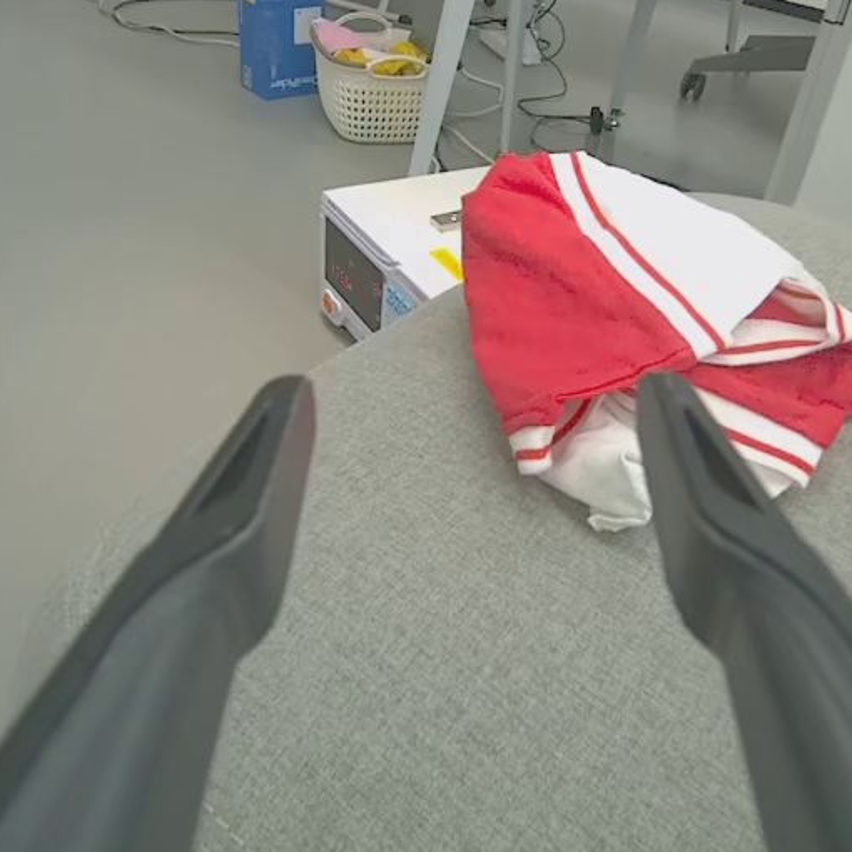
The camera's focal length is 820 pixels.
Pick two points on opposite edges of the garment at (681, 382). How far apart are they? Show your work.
Real size ≈ 17.7 cm
Opposite edges: (461, 218), (809, 478)
Size in pixels = √((809 - 461)² + (478 - 218)²) = 434 px
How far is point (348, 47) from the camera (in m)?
1.506
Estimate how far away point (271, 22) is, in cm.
157.9
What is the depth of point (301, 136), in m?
1.553
